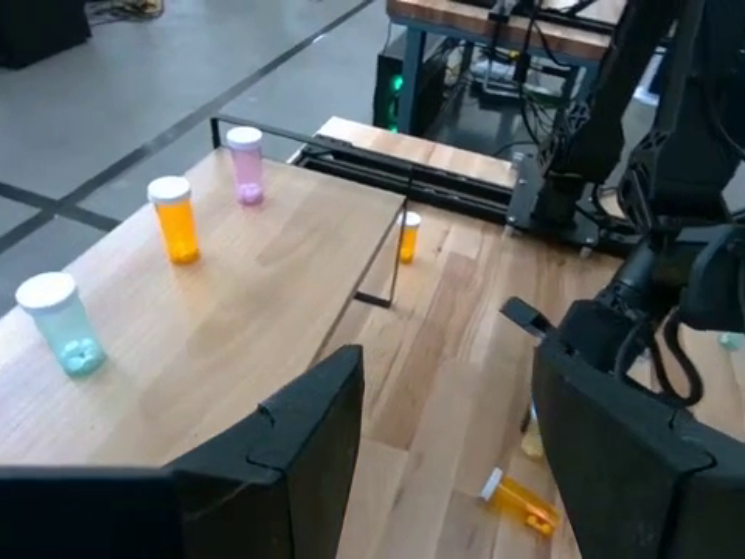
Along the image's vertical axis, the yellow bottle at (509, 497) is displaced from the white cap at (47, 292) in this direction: down.
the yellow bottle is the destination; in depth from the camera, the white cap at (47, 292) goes farther
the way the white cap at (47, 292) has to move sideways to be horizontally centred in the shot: right.
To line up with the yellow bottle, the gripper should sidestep right.
